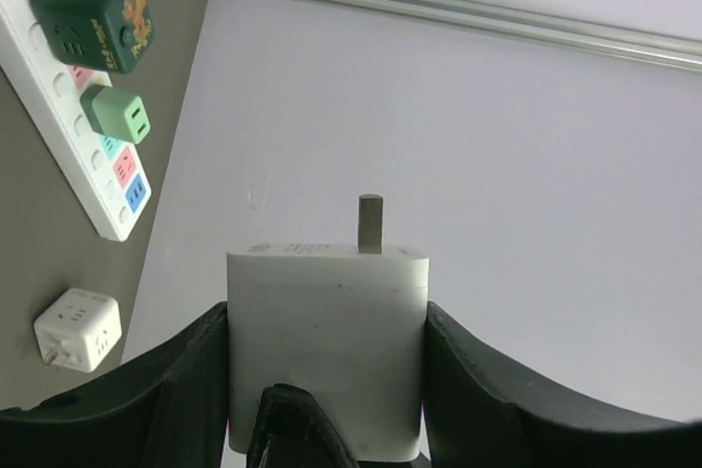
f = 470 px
When a scanner sweeps this picture from top to bottom, does it reach the power strip earlier than the white plug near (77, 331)?

Yes

A gripper sweeps horizontally across the image from the right edge to the left edge. Which does it pass first, the power strip or the metal prong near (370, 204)?

The metal prong

To tow the white plug further from the centre of the photo, which side of it should the rope be tied to, right or left?

Left

If the power strip were pushed to the right in the image, would it end up nearer the photo's centre?

Yes

Moving rightward in the image from the white plug, is the gripper heading away from or toward the metal prong?

Toward

